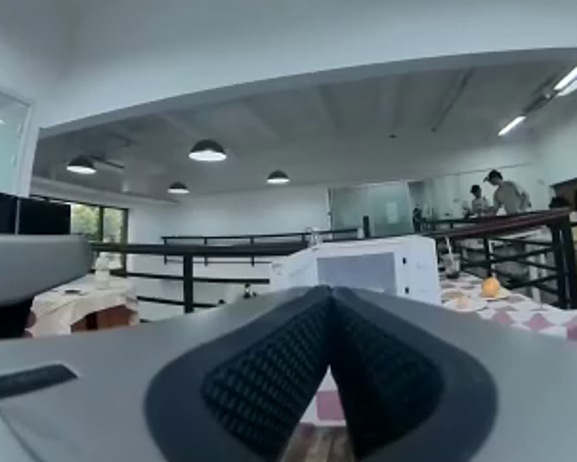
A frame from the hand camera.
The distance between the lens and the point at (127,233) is 5.89 m.
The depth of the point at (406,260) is 0.97 m.
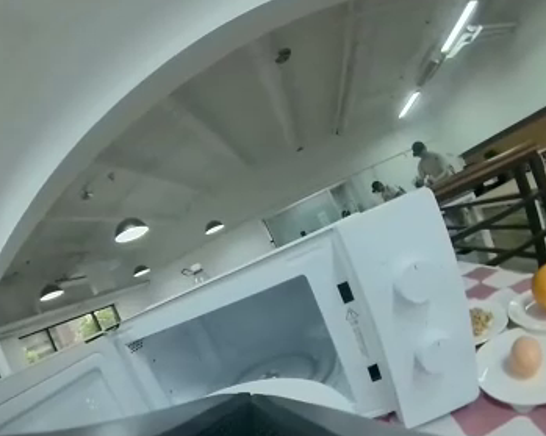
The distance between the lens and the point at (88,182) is 2.65 m.
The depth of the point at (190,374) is 0.38 m.
